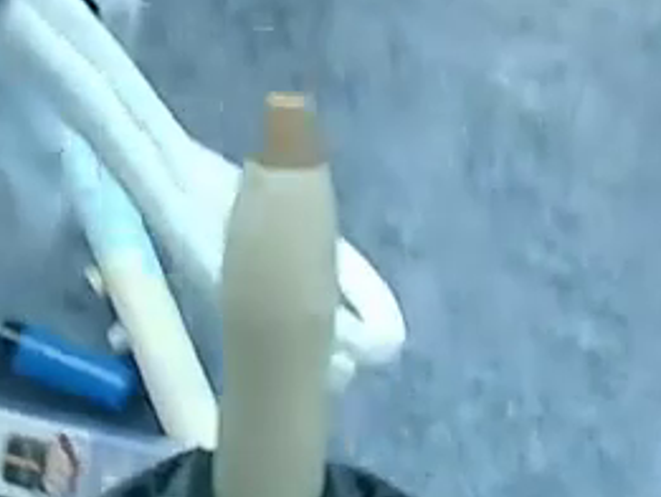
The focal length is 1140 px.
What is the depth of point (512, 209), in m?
0.23
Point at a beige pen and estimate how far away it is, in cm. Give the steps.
Pixel: (279, 280)
Endpoints: (212, 486), (319, 490)
Apparent size = √((319 − 212)² + (490 − 486)²) = 107 px
Actual size ≈ 1.1 cm
Depth = focal length × actual size ÷ apparent size = 1140 × 1.1 ÷ 107 = 11.7 cm
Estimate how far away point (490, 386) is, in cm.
22.9
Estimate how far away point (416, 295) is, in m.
0.23
